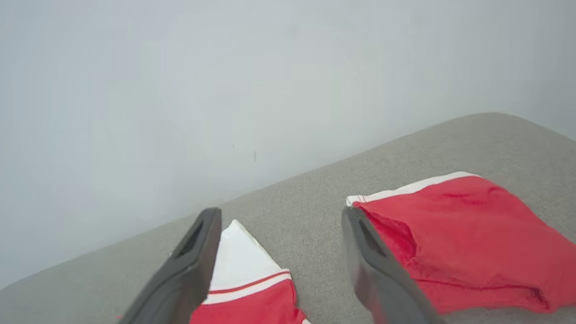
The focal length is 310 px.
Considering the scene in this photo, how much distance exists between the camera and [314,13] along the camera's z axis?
54.6 centimetres

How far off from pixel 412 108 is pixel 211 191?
1.528 ft

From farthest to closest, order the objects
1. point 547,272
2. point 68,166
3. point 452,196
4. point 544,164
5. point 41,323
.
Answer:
point 68,166
point 41,323
point 544,164
point 452,196
point 547,272

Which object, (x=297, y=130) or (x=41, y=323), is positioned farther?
(x=297, y=130)

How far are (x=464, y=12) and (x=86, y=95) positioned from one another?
71.5 centimetres

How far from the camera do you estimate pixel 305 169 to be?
0.673m

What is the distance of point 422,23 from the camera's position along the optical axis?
565mm

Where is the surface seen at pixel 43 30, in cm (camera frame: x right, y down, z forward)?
(-41.9, -22.6, 52.3)

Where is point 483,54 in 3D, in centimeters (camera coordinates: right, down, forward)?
(38.1, -21.1, 59.6)

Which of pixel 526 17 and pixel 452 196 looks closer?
pixel 452 196

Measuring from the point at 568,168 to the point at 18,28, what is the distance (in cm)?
83.6

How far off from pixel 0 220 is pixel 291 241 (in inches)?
29.17

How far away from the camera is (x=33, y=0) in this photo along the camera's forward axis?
0.502 m

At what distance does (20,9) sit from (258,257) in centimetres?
57.6

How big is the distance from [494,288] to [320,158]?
18.83 inches

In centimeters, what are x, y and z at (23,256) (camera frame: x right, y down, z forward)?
(-65.7, 23.2, 72.2)

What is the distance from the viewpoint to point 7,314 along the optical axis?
460mm

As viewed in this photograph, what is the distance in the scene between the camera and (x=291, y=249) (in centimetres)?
34.9

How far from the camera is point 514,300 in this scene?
0.196 m

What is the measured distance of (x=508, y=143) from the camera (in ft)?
1.328

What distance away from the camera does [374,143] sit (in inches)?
25.97

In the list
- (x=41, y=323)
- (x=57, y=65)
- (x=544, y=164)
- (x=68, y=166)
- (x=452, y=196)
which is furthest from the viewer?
(x=68, y=166)

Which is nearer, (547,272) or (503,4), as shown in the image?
(547,272)
